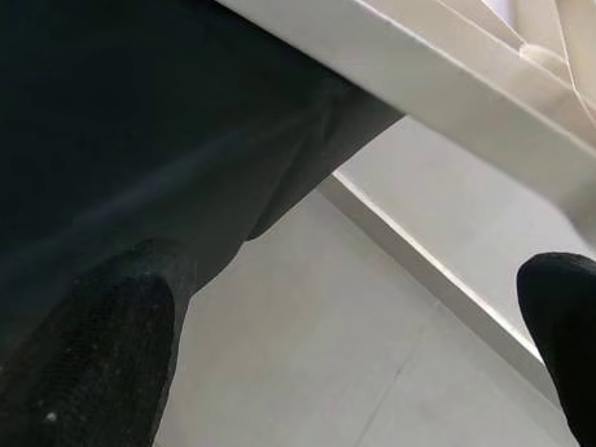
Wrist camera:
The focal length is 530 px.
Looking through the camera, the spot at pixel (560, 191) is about 217 millimetres away.
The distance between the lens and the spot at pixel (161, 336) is 85 millimetres.
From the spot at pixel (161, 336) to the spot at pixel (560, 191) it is 190 millimetres.
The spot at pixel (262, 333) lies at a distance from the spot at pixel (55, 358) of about 841 millimetres.
